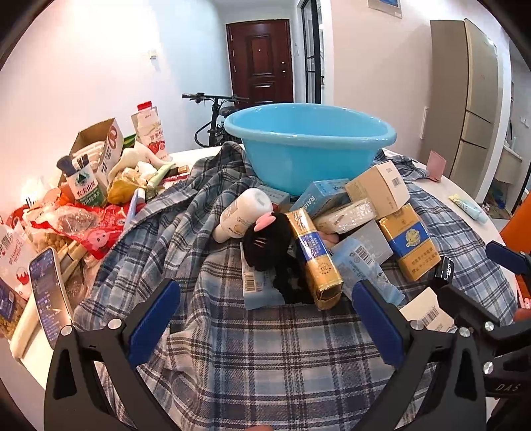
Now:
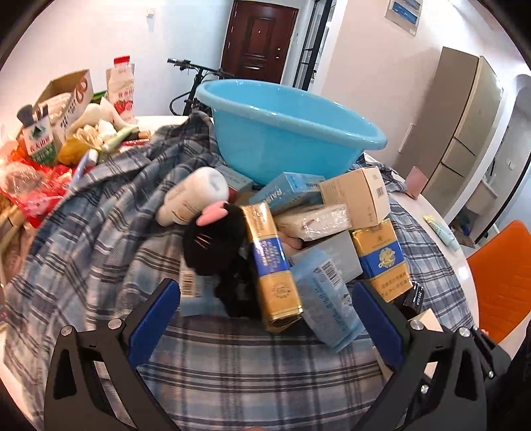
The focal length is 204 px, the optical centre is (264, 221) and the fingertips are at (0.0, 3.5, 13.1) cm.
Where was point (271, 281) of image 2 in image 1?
[316, 263]
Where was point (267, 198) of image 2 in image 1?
[304, 205]
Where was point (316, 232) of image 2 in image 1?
[347, 224]
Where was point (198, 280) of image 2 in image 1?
[258, 277]
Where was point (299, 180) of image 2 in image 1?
[327, 186]
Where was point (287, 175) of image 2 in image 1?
[316, 183]
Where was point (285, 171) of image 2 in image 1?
[314, 181]
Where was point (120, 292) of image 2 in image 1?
[192, 298]
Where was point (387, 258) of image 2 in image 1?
[413, 237]
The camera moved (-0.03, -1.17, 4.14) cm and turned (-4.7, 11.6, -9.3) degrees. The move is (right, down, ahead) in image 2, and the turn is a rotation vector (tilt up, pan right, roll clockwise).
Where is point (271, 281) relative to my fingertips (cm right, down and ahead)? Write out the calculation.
Match in image 1: (316, 263)
Lens distortion: small
With the camera's turn undone = (316, 263) rotated by (4.7, -11.6, 9.3) degrees = (268, 249)
Shift in y = 249 - 281 = -32 px
Pixels from centre = 249 - 221 = 28 px
Depth = (focal length * move down - pixels from centre * move ahead) / shift = (204 * (-1.17) - 28 * 4.14) / (-32) = (-238.68 - 115.92) / (-32) = -354.6 / (-32) = 11.1 cm
Right of the camera = (x - centre x) * depth / focal length = (271 - 264) * 11.1 / 204 = 0.4 cm
Down from the camera = (y - centre y) * depth / focal length = (281 - 221) * 11.1 / 204 = 3.3 cm
Offset = (right, down, depth) - fingertips = (0.4, 3.3, 11.1) - (0.0, 3.5, 13.1) = (0.4, -0.2, -2.0) cm
Is that point where the fingertips would close? yes
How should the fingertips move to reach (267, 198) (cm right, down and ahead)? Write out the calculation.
Match in image 1: (304, 205)
Lens distortion: small
With the camera's turn undone = (304, 205) rotated by (4.7, -11.6, 9.3) degrees = (266, 192)
Shift in y = 192 - 198 = -6 px, too small to triangulate
Depth by eye: about 19.7 cm
Right of the camera = (x - centre x) * depth / focal length = (267 - 264) * 19.7 / 204 = 0.3 cm
Down from the camera = (y - centre y) * depth / focal length = (198 - 221) * 19.7 / 204 = -2.2 cm
Offset = (right, down, depth) - fingertips = (0.3, -2.2, 19.7) - (0.0, 3.5, 13.1) = (0.3, -5.7, 6.6) cm
Is that point where the fingertips would close? no
